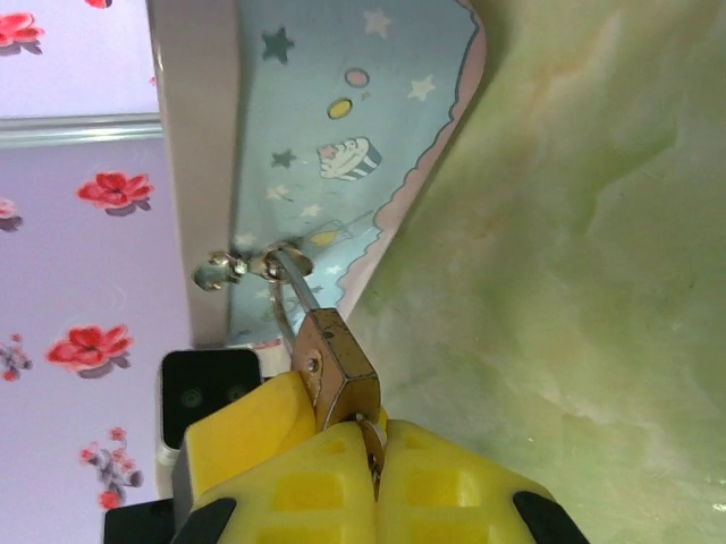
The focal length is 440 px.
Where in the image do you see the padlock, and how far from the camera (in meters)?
(335, 363), 0.091 meters

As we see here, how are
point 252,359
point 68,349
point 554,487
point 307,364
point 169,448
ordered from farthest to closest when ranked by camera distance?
point 68,349, point 252,359, point 169,448, point 554,487, point 307,364

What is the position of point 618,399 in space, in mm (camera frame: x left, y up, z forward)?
(-60, -30, 103)

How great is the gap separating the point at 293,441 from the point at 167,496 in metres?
0.11

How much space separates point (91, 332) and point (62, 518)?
26.9 centimetres

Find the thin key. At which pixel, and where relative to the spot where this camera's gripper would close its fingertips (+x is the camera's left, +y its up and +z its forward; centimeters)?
[369, 436], offset (0.1, 0.6, -1.0)

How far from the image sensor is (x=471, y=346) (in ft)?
0.50

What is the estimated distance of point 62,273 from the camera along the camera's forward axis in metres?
0.71

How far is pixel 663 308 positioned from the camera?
9.0 centimetres

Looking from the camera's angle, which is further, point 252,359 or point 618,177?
point 252,359

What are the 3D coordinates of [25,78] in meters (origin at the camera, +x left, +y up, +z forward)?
(0.515, 0.294, 0.661)

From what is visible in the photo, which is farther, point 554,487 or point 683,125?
point 554,487

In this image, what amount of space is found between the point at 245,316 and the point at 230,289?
20mm

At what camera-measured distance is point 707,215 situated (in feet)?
0.26

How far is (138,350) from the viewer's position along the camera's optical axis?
0.72m

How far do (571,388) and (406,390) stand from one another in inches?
3.85

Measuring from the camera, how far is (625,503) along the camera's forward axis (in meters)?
0.11

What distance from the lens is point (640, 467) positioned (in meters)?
0.10

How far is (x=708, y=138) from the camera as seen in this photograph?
0.253 feet
